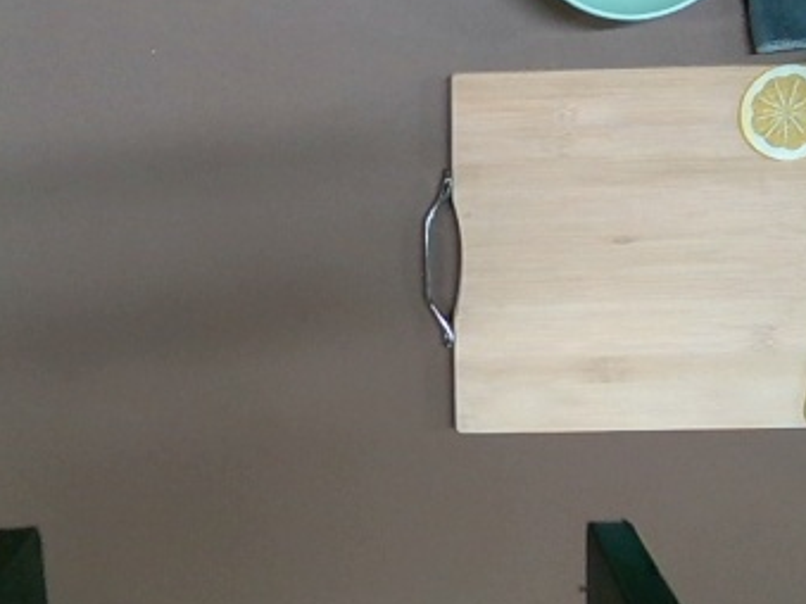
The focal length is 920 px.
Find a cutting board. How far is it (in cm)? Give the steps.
Location: (657, 248)
Opposite edges: (702, 68), (707, 429)
Apparent size = √((707 − 702)² + (429 − 68)²) = 361 px
Real size ≈ 23.6 cm
Depth = focal length × real size ÷ apparent size = 920 × 23.6 ÷ 361 = 60.1 cm
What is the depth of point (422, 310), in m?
0.601
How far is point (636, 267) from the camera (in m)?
0.583
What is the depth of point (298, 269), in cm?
59.8
